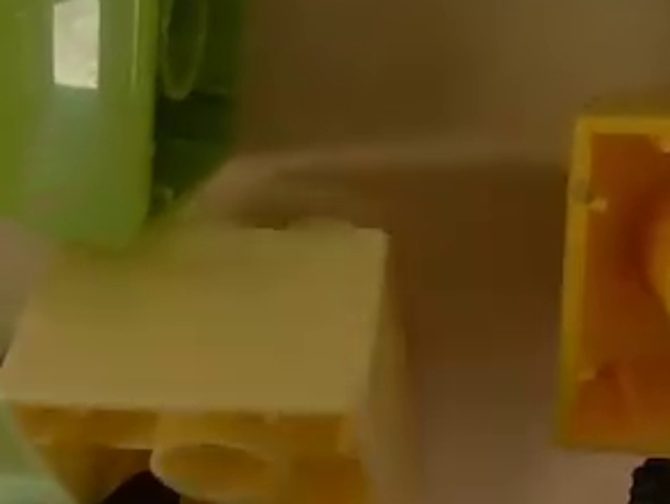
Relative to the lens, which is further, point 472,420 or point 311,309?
point 472,420

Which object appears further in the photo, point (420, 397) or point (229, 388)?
point (420, 397)

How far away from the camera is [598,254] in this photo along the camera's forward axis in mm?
91

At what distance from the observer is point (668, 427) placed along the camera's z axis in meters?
0.091

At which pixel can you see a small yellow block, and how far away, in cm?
(213,368), 8.3 cm

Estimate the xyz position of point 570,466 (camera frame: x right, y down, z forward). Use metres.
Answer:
(0.032, 0.029, 0.119)

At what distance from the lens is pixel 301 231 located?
9.7cm

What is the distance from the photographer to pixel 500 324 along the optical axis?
4.45 inches

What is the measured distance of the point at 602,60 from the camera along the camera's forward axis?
0.329 ft

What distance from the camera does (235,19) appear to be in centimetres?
10.2

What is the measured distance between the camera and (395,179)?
108 millimetres

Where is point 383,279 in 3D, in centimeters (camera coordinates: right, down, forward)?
(0.5, 0.3, 9.3)

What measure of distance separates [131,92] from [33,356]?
2.7 cm

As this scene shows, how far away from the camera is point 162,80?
0.280ft
